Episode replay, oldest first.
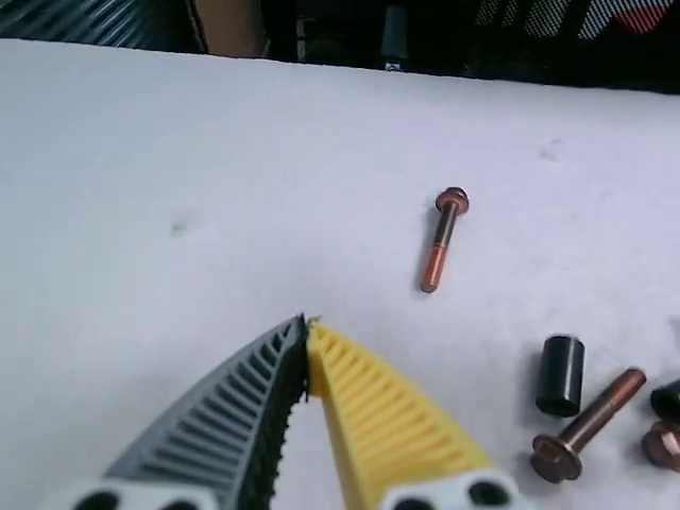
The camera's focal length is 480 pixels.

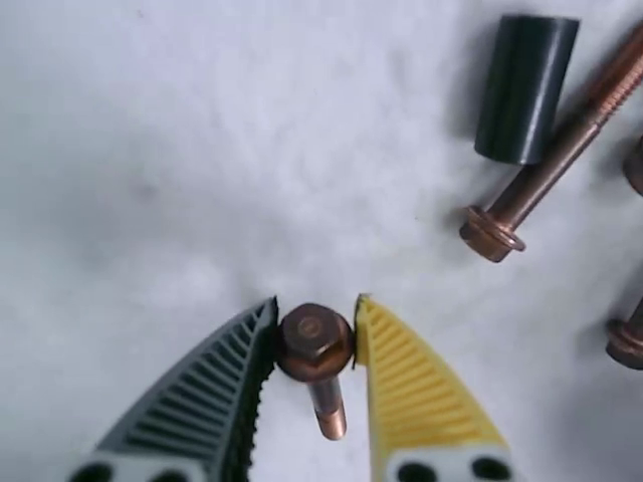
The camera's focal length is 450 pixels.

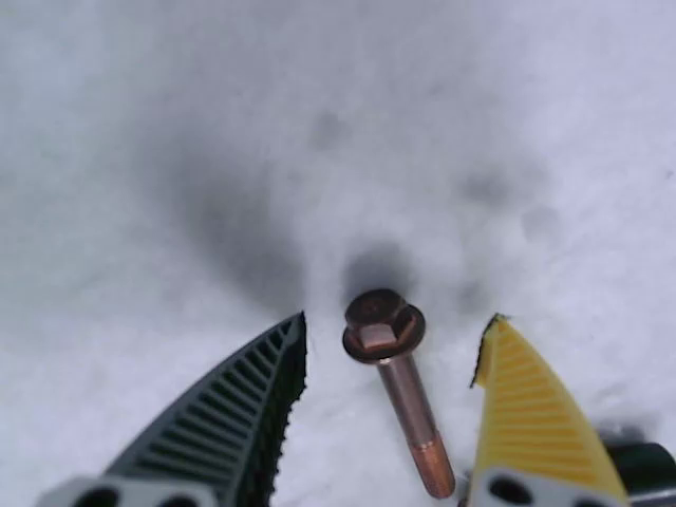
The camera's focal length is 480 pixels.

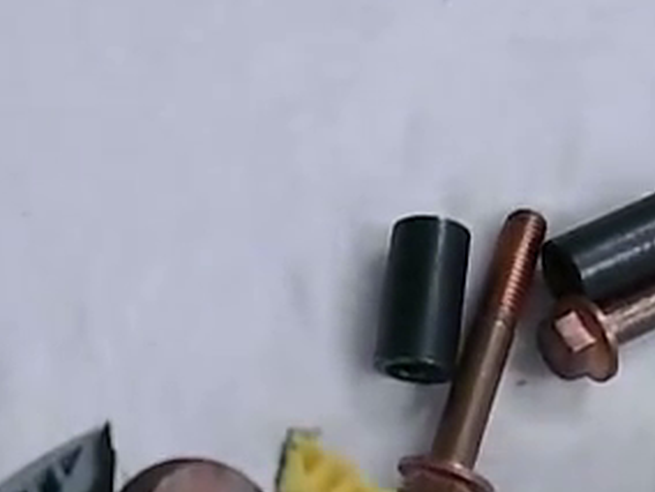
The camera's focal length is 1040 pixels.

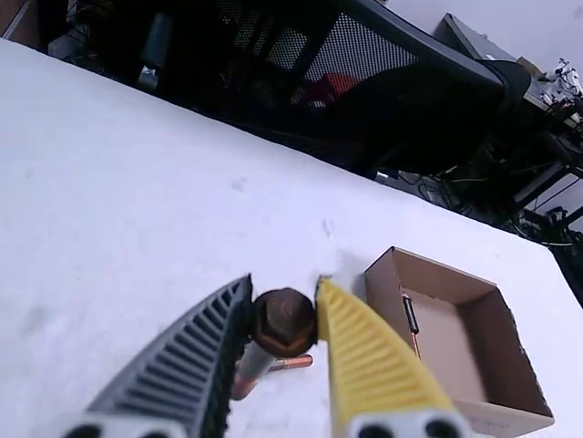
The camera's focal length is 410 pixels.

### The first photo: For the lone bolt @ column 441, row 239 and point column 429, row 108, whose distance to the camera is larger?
Point column 429, row 108

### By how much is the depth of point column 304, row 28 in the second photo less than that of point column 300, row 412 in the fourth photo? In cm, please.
11.7 cm

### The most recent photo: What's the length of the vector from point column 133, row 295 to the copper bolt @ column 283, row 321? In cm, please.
22.1 cm

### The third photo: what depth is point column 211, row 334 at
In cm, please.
12.3 cm

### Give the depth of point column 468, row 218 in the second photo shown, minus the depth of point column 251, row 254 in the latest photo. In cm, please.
-24.6 cm

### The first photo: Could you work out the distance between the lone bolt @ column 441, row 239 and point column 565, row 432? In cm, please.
11.1 cm

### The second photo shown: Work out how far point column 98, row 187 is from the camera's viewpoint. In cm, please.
13.8 cm

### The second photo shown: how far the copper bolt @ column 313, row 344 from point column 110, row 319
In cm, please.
9.2 cm

